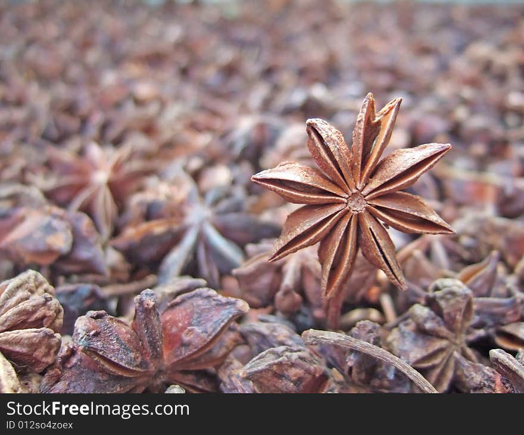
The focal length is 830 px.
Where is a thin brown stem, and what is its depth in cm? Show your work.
Pixel: (368, 351)
Edges: (308, 329), (437, 391)
Apparent size = sqrt((437 - 308)^2 + (391 - 329)^2) = 143 px
Real size ≈ 1.9 cm
Distance = focal length * real size / apparent size = 830 * 1.9 / 143 = 11.0 cm
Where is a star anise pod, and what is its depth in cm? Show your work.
Pixel: (149, 345)
Edges: (45, 378), (247, 310)
Apparent size = sqrt((247 - 45)^2 + (378 - 310)^2) = 213 px
Real size ≈ 2.9 cm
Distance = focal length * real size / apparent size = 830 * 2.9 / 213 = 11.3 cm
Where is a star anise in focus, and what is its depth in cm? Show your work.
Pixel: (353, 195)
Edges: (275, 260), (400, 101)
Apparent size = sqrt((400 - 275)^2 + (260 - 101)^2) = 202 px
Real size ≈ 2.7 cm
Distance = focal length * real size / apparent size = 830 * 2.7 / 202 = 11.1 cm
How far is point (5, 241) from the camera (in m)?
0.133
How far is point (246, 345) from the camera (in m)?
0.121
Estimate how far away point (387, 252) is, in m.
0.111
